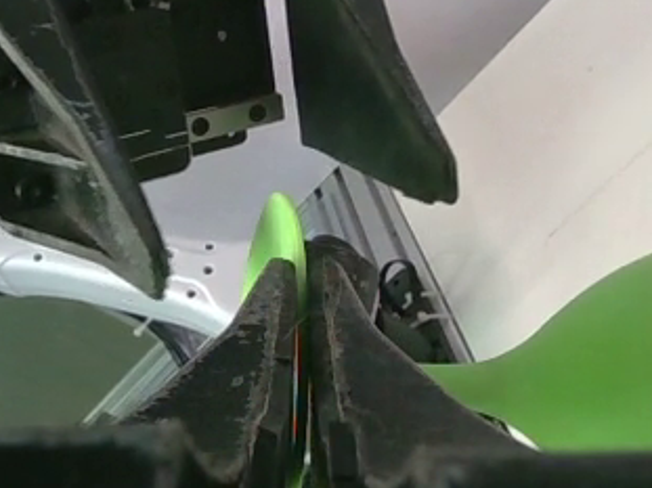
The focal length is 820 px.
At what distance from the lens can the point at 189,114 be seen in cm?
24.8

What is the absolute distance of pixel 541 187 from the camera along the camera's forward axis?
60.5 centimetres

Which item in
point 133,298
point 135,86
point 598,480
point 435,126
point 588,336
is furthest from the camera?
point 133,298

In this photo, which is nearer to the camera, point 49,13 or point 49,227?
point 49,13

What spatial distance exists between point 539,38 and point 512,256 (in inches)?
8.61

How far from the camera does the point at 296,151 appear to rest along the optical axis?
2.724ft

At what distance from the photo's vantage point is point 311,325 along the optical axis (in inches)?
4.52

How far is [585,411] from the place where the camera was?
0.169 m

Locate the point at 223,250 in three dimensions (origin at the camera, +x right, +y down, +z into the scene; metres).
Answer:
(-0.067, 0.003, 0.532)

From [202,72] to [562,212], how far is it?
38.7 cm

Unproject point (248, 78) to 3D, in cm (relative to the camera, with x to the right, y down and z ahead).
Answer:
(-2.5, -5.3, 25.8)

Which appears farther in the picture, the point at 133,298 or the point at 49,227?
the point at 133,298

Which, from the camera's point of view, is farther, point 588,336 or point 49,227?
point 49,227

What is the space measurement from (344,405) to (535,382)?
0.328 ft

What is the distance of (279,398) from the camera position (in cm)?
8.9

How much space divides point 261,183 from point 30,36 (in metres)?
0.664

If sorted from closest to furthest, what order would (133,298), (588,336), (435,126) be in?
(588,336) < (435,126) < (133,298)

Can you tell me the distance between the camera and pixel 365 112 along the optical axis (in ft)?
0.734

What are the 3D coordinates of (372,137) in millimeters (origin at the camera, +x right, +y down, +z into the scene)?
(13, -30, 224)

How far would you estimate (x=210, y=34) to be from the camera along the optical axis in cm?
24.5

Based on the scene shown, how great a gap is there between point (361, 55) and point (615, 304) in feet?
0.300

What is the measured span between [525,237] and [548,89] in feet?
0.454

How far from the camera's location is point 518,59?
0.703 m
